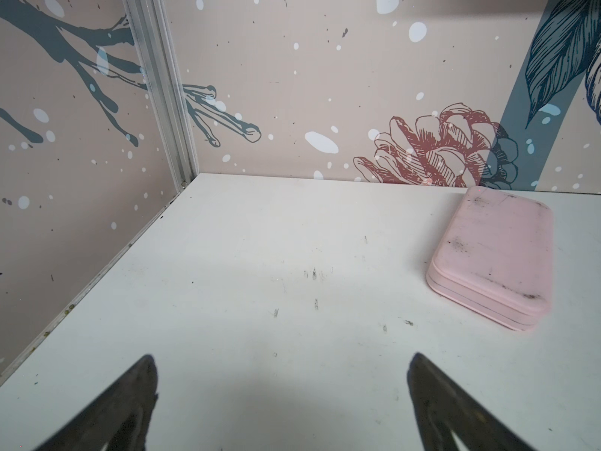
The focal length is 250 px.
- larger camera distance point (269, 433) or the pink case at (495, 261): pink case at (495, 261)
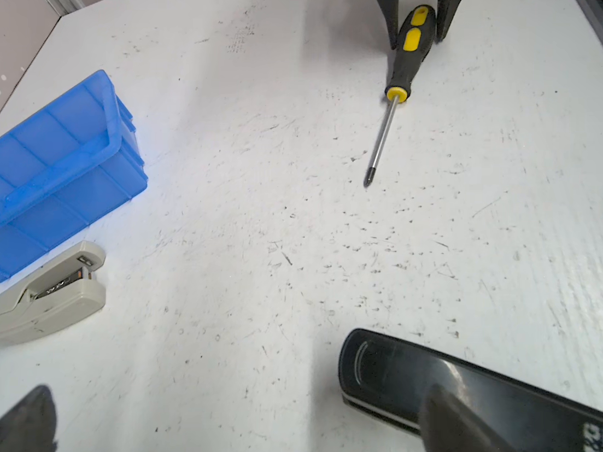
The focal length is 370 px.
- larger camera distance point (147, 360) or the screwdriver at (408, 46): screwdriver at (408, 46)
